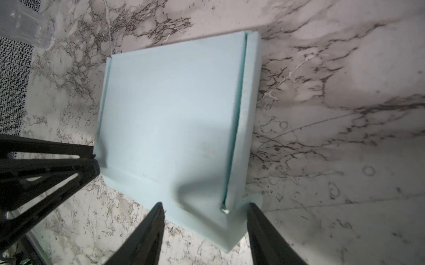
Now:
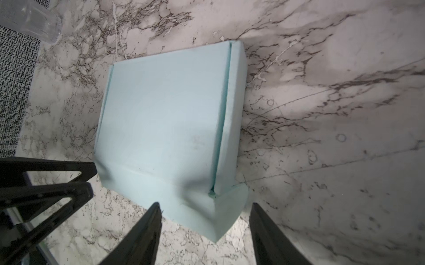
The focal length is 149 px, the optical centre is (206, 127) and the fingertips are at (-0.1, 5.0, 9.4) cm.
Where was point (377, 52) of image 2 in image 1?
[413, 70]
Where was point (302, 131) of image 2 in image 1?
[321, 160]
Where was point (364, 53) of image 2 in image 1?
[397, 72]
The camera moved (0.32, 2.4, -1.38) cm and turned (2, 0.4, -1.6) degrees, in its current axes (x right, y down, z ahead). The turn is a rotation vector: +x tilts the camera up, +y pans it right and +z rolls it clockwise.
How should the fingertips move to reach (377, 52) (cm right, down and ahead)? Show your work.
In image 1: (413, 70)
Lens distortion: small
Without the rotation = (413, 70) rotated by (-2, -0.4, 1.6) degrees = (409, 82)
Disparity in x = 409 - 377 = 32 px
Pixels from centre = 409 - 206 = 203 px
Depth = (focal length * move right - pixels from centre * move ahead) / disparity = (149 * 0.32 - 203 * (-1.38)) / 32 = (47.68 - (-280.14)) / 32 = 327.82 / 32 = 10.2 cm
Right of the camera ≈ 11.7 cm
Down from the camera ≈ -4.8 cm
From the fingertips = (right, down, depth) - fingertips = (11.7, -4.8, 10.2) - (-0.1, 5.0, 9.4) = (11.8, -9.8, 0.8) cm
Between the fingers? no
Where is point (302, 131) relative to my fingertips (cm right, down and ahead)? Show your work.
In image 1: (321, 160)
Lens distortion: small
Without the rotation = (321, 160) rotated by (-2, -0.4, 1.6) degrees = (319, 169)
Disparity in y = 169 - 131 = 38 px
Pixels from centre = 169 - 127 = 42 px
Depth = (focal length * move down - pixels from centre * move ahead) / disparity = (149 * 2.4 - 42 * (-1.38)) / 38 = (357.6 - (-57.96)) / 38 = 415.56 / 38 = 10.9 cm
Right of the camera = (x - centre x) * depth / focal length = (302 - 206) * 10.9 / 149 = 7.0 cm
Down from the camera = (y - centre y) * depth / focal length = (131 - 127) * 10.9 / 149 = 0.3 cm
From the fingertips = (right, down, depth) - fingertips = (7.0, 0.3, 10.9) - (-0.1, 5.0, 9.4) = (7.1, -4.7, 1.5) cm
Between the fingers? no
